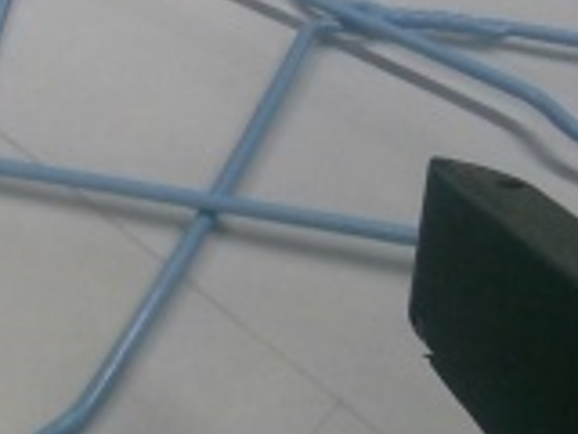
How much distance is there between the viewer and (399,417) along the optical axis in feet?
0.571

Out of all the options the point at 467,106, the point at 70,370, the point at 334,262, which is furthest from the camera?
the point at 467,106

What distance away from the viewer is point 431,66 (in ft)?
0.755

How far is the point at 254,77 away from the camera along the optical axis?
0.734 feet

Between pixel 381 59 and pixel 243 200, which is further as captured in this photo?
pixel 381 59

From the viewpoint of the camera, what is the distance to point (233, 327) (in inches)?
7.16

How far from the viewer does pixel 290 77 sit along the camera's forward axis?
0.222 meters

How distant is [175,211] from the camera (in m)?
0.198

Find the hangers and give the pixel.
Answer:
(312, 19)

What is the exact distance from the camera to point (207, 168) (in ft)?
0.674

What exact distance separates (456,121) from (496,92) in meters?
0.016

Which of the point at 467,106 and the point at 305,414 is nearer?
the point at 305,414

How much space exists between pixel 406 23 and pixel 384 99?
0.029m

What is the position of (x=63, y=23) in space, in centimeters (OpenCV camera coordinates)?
(-6.9, -6.0, 23.1)

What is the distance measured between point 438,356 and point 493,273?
1.6cm

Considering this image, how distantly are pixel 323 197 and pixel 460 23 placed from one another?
7.1 centimetres

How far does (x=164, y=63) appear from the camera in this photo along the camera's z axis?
0.224 m

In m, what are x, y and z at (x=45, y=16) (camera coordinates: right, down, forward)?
(-0.075, -0.062, 0.232)
